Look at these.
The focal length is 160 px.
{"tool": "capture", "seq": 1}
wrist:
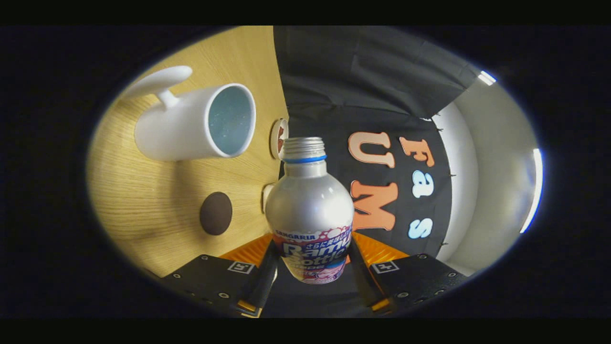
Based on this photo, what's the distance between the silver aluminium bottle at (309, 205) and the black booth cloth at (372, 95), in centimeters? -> about 96.1 centimetres
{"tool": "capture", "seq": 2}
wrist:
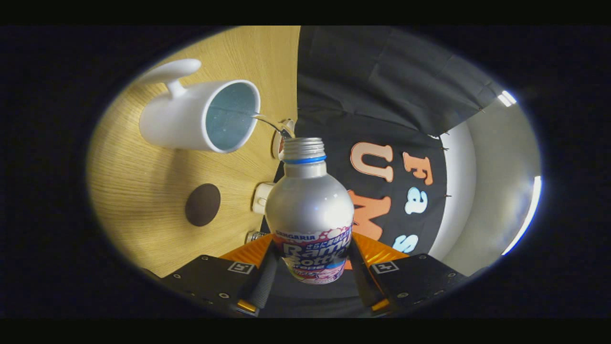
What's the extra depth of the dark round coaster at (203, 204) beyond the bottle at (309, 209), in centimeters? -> about 13.5 centimetres
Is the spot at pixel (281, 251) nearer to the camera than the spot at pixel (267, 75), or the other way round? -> the spot at pixel (281, 251)
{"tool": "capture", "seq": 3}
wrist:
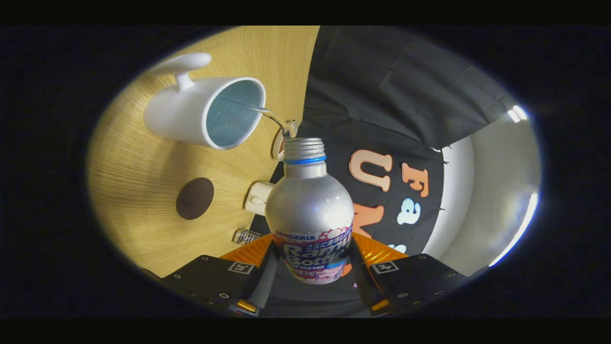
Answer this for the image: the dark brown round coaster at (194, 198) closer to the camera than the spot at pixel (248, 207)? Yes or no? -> yes
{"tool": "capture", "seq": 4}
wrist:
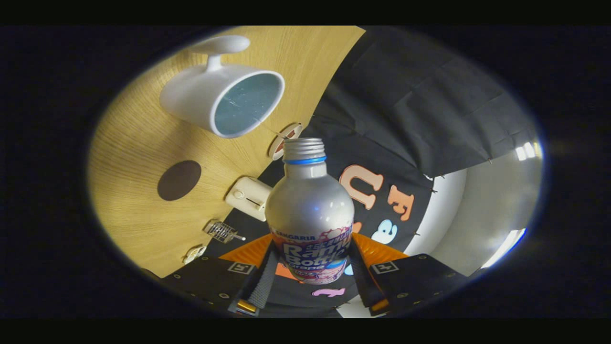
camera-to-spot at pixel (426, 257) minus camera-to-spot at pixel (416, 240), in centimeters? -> about -108.9 centimetres
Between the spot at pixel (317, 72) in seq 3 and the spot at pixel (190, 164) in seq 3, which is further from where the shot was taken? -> the spot at pixel (317, 72) in seq 3
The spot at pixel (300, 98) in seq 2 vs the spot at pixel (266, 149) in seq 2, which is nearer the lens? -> the spot at pixel (266, 149) in seq 2
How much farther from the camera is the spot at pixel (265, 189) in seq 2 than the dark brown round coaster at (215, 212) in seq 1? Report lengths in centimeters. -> 26.0 centimetres
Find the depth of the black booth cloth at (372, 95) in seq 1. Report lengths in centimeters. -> about 75.6 centimetres
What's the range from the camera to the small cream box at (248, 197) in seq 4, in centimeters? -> about 48.0 centimetres
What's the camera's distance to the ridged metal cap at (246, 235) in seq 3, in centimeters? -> about 49.3 centimetres
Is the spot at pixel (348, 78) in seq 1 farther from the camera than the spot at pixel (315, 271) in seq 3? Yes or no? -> yes
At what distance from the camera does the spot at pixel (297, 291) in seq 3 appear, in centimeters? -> about 71.6 centimetres
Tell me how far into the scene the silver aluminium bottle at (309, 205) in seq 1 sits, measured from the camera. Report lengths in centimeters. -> about 9.2 centimetres
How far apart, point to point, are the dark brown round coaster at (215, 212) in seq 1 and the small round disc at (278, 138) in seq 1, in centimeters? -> about 38.9 centimetres
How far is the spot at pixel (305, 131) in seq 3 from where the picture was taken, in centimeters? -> about 91.1 centimetres
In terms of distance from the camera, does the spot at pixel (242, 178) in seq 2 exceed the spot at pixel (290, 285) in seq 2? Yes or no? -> no
